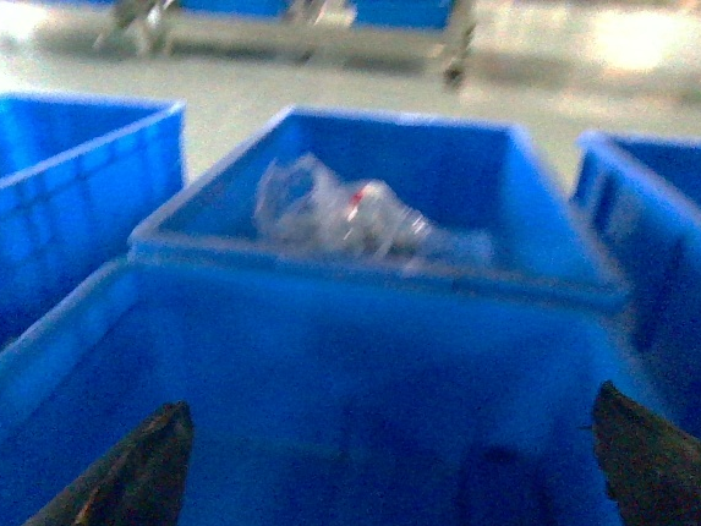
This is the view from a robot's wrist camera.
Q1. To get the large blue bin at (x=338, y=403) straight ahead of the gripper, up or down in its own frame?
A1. down

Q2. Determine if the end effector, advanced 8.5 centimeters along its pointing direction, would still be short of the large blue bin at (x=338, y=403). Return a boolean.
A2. True

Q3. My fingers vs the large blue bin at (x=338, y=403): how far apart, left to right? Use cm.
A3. left by 1.2

